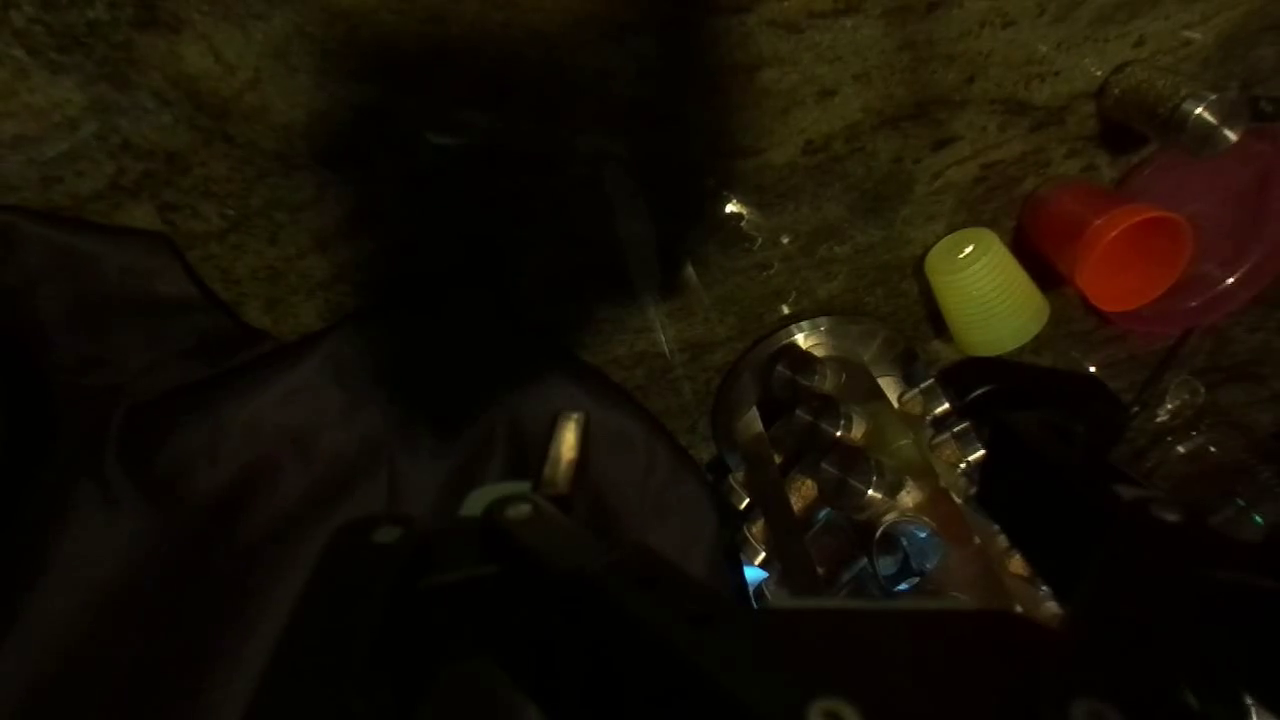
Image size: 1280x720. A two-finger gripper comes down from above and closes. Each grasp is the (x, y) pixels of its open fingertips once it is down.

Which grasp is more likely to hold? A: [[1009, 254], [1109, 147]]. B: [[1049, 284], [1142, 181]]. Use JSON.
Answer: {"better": "B", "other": "misses"}

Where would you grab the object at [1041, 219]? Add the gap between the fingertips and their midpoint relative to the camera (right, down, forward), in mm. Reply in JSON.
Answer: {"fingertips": [[1068, 295], [1162, 195]], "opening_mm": 90, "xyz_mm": [346, -85, 542]}

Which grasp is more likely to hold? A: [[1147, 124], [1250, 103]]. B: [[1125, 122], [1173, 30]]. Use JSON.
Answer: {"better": "A", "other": "misses"}

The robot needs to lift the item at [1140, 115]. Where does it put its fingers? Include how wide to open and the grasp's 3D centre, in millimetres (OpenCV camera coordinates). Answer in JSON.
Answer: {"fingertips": [[1163, 149], [1226, 80]], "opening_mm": 52, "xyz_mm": [370, -166, 495]}

